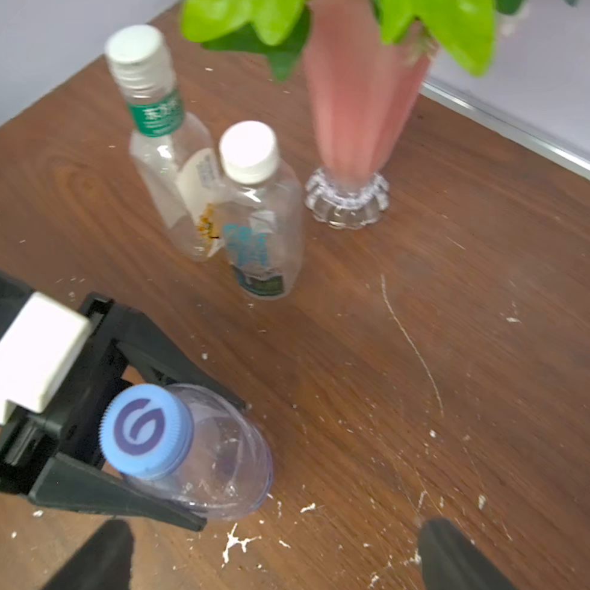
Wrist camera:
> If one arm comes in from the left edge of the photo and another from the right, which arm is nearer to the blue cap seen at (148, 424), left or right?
left
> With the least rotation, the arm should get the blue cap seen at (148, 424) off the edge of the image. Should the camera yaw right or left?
right
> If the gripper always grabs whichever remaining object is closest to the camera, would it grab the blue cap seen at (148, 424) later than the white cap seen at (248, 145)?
no
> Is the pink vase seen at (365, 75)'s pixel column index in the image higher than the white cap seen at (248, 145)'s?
yes
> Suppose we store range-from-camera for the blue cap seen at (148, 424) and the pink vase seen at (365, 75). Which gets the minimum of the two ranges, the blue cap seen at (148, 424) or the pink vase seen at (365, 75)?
the blue cap
